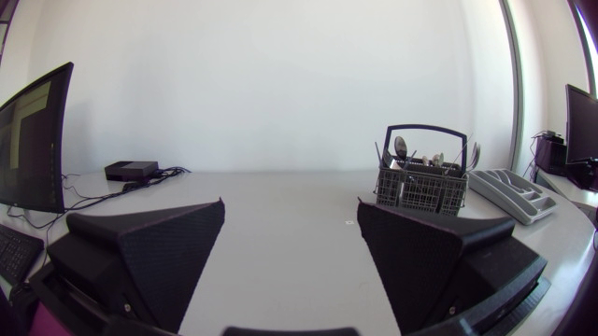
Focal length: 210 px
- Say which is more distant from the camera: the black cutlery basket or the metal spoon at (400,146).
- the metal spoon
